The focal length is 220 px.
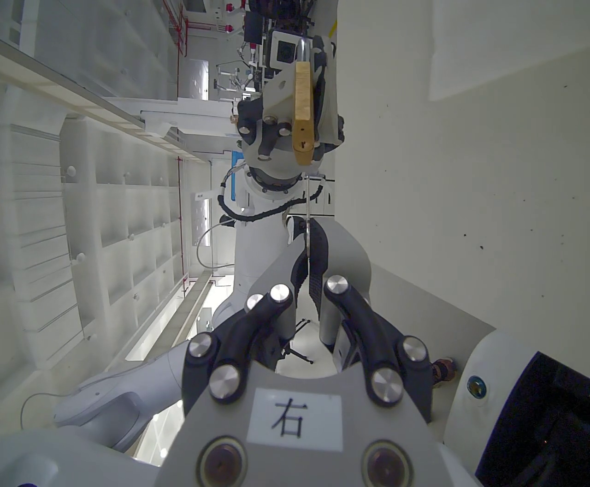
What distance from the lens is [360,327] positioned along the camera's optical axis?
72 mm

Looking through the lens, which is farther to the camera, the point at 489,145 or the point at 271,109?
the point at 489,145

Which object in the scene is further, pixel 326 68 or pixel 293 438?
pixel 326 68

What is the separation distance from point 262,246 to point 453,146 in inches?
10.58

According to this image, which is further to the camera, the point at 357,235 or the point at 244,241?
the point at 357,235

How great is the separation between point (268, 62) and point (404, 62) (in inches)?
7.76

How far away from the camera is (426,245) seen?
261mm

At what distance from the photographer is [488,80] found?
7.03 inches

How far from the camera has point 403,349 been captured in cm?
6.7

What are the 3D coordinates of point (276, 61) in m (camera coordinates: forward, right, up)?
(0.206, -0.020, 0.159)

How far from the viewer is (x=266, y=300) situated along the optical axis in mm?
83

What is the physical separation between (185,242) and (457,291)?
652.5cm

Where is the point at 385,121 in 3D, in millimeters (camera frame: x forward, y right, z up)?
(335, 135, 165)

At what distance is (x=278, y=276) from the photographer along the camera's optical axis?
97 millimetres

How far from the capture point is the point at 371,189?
0.382m

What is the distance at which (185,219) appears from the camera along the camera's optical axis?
5850mm

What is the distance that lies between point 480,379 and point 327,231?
0.634 m

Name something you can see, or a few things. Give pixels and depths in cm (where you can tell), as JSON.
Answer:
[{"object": "small dark keyhole", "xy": [302, 145], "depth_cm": 12.3}, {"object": "thin flat silver metal key", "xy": [307, 207]}]
